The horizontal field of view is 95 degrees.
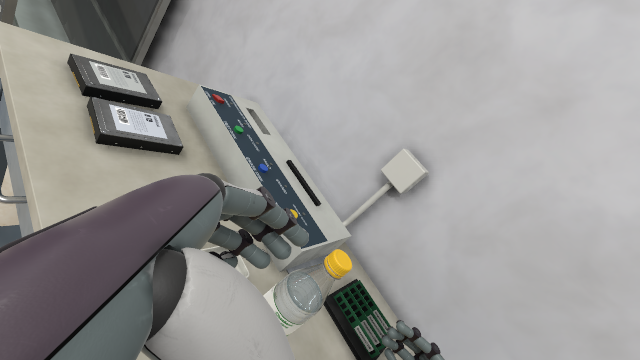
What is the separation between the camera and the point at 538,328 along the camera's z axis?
587mm

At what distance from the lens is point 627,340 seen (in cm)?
51.7

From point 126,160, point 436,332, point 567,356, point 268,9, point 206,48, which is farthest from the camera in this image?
point 206,48

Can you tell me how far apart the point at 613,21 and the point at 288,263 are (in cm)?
74.8

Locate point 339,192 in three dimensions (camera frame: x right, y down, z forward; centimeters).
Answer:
(5.6, 3.6, 84.6)

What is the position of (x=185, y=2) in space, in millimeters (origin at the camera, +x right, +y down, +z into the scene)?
(-595, -786, 1293)

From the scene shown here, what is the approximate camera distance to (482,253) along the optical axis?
643 millimetres

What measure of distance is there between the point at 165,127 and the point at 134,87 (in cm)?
12.4

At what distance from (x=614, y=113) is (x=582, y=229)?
0.219 m

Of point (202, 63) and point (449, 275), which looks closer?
point (449, 275)

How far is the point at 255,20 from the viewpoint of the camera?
104.7 cm

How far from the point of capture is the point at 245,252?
0.210 metres

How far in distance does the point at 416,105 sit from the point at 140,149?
621 mm

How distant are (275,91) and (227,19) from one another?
0.410 m

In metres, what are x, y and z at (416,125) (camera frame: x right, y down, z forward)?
(0.240, -0.135, 0.726)

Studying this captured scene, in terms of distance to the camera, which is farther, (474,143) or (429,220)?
(429,220)

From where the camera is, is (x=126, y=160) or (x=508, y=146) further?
(x=508, y=146)

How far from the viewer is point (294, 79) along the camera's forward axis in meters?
0.944

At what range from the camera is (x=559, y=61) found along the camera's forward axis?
57.4 centimetres

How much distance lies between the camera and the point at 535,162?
59.3 centimetres

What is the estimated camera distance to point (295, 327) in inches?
15.25

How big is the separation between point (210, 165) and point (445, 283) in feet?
2.004

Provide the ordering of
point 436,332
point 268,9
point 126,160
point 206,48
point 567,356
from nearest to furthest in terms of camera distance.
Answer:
point 126,160
point 567,356
point 436,332
point 268,9
point 206,48
